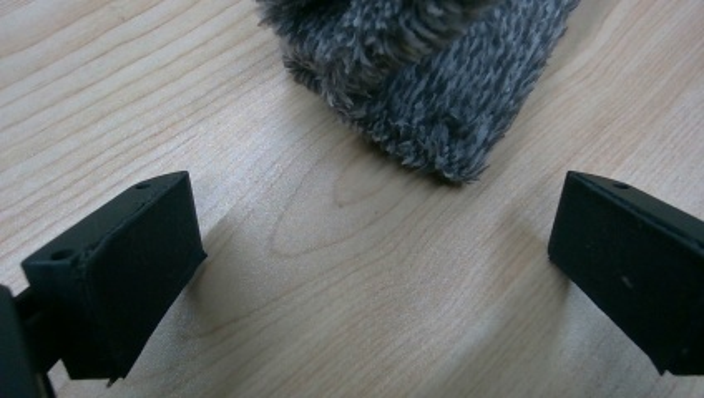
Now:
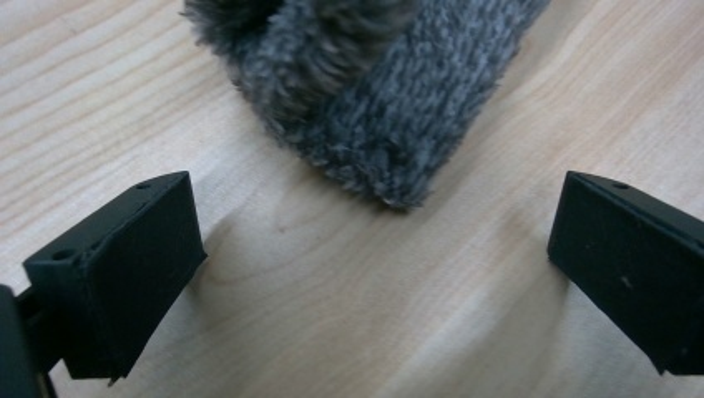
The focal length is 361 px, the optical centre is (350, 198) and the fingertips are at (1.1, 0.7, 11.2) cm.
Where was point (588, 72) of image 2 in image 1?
[626, 54]
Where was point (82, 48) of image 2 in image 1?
[131, 35]
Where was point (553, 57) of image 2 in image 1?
[591, 40]
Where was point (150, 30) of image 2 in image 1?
[197, 17]
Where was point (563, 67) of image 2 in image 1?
[602, 49]
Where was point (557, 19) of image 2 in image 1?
[593, 3]
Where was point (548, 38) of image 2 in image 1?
[586, 22]
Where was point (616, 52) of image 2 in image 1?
[653, 35]
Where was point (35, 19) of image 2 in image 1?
[85, 6]
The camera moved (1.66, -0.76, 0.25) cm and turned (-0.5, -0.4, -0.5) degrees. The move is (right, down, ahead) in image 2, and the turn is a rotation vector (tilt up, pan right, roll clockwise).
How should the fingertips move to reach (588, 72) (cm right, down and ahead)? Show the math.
In image 1: (626, 54)
Lens distortion: small
Corrected for the turn = (626, 54) rotated by (0.5, 0.4, 0.5) degrees = (632, 52)
Parallax in x = 632 - 588 = 44 px
Pixels from centre = 632 - 350 = 282 px
Depth = (focal length * move right - pixels from centre * move ahead) / parallax = (361 * 1.66 - 282 * 0.25) / 44 = (599.26 - 70.5) / 44 = 528.76 / 44 = 12.0 cm
Right of the camera = (x - centre x) * depth / focal length = (588 - 350) * 12.0 / 361 = 7.9 cm
Down from the camera = (y - centre y) * depth / focal length = (72 - 198) * 12.0 / 361 = -4.2 cm
Offset = (right, down, depth) - fingertips = (7.9, -4.2, 12.0) - (1.1, 0.7, 11.2) = (6.8, -4.9, 0.8) cm
Would the fingertips close on that exact spot? no
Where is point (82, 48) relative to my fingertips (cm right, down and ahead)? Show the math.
In image 1: (131, 35)
Lens distortion: small
Corrected for the turn = (131, 35) rotated by (0.5, 0.4, 0.5) degrees = (135, 30)
Parallax in x = 135 - 82 = 53 px
Pixels from centre = 135 - 350 = -215 px
Depth = (focal length * move right - pixels from centre * move ahead) / parallax = (361 * 1.66 - (-215) * 0.25) / 53 = (599.26 - (-53.75)) / 53 = 653.01 / 53 = 12.3 cm
Right of the camera ≈ -9.3 cm
Down from the camera ≈ -5.2 cm
Offset = (right, down, depth) - fingertips = (-9.3, -5.2, 12.3) - (1.1, 0.7, 11.2) = (-10.4, -5.9, 1.1) cm
Would the fingertips close on that exact spot? no
